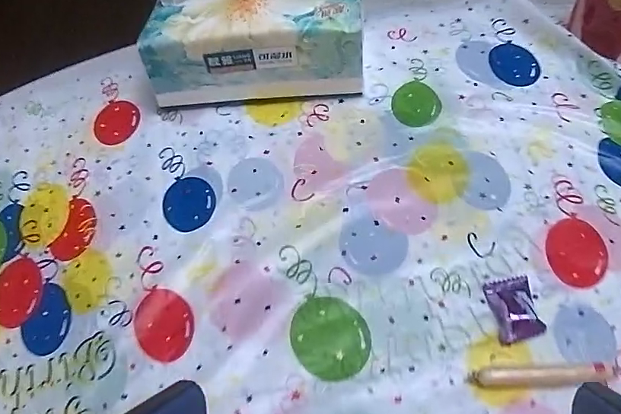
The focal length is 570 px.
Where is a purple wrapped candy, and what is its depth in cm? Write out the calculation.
Position in the image: (513, 308)
Edges: (503, 278), (525, 340)
Size in the image = √((525 - 503)² + (340 - 278)²) = 66 px
Actual size ≈ 4.0 cm
Depth = focal length × actual size / size in the image = 570 × 4.0 / 66 = 34.5 cm
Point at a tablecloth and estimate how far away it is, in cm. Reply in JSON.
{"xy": [268, 209], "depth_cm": 36.3}
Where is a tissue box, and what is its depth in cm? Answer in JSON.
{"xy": [251, 40], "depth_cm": 35.2}
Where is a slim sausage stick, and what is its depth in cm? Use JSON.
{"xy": [539, 374], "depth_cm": 31.0}
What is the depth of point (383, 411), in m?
0.302
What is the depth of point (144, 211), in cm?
36.1
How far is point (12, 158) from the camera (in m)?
0.381
